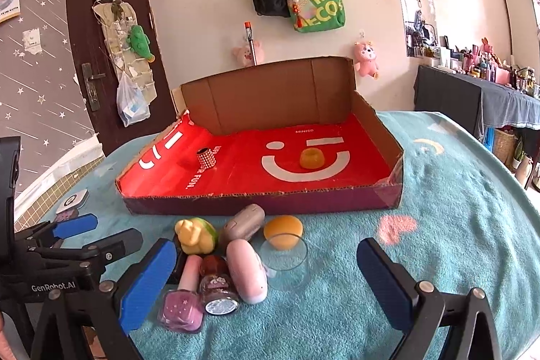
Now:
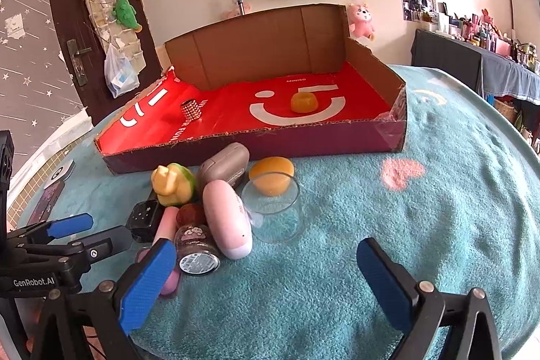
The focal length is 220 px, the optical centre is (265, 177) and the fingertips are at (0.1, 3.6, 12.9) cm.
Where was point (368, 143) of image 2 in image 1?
[368, 203]
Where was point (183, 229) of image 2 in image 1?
[208, 278]
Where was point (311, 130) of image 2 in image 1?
[319, 195]
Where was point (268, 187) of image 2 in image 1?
[280, 244]
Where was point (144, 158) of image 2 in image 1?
[164, 205]
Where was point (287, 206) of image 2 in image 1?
[297, 264]
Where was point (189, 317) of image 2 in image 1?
[212, 349]
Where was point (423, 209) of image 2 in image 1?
[412, 261]
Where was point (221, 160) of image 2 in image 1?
[242, 221]
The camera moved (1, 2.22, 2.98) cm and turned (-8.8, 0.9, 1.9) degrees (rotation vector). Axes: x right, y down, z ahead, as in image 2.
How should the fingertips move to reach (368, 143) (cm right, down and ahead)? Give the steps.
Match in image 1: (368, 203)
Lens distortion: too large to triangulate
Depth by eye: about 18.4 cm
Right of the camera: about 9.4 cm
Down from the camera: about -3.0 cm
From the fingertips = (right, down, depth) - fingertips = (9.4, -3.0, 18.4) - (0.1, 3.6, 12.9) = (9.3, -6.6, 5.5) cm
Is that point where the fingertips would close? no
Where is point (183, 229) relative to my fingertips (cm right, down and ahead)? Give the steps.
Match in image 1: (208, 278)
Lens distortion: noticeable, but triangulation still works here
Without the rotation = (208, 278) rotated by (8.8, -0.9, -1.9) degrees = (210, 242)
Parallax in x = 210 - 183 = 27 px
Pixels from centre = 210 - 265 = -55 px
Depth = (focal length * move right - pixels from centre * move ahead) / parallax = (220 * 1 - (-55) * 2.98) / 27 = (220 - (-163.9)) / 27 = 383.9 / 27 = 14.2 cm
Right of the camera: about -5.7 cm
Down from the camera: about 3.6 cm
From the fingertips = (right, down, depth) - fingertips = (-5.7, 3.6, 14.2) - (0.1, 3.6, 12.9) = (-5.8, 0.0, 1.3) cm
Is that point where the fingertips would close? no
